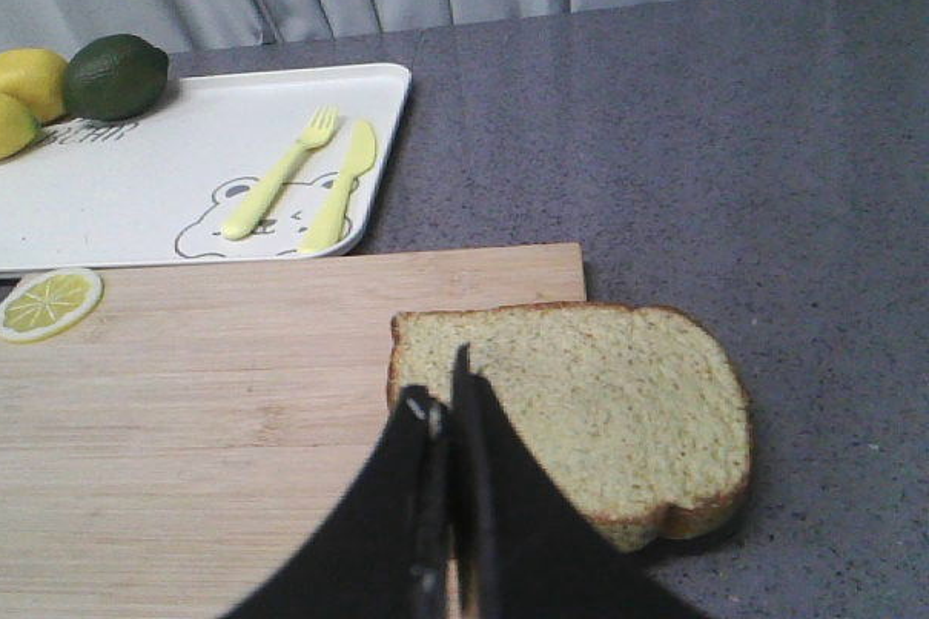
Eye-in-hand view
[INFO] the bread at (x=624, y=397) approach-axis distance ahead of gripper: 16.0cm
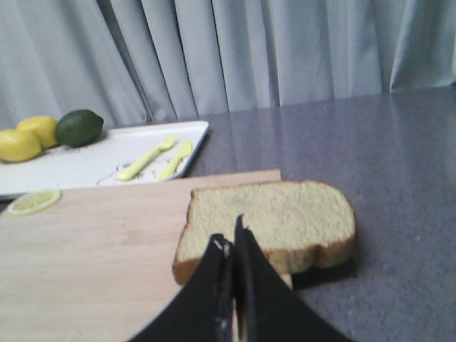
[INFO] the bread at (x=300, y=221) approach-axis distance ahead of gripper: 14.7cm
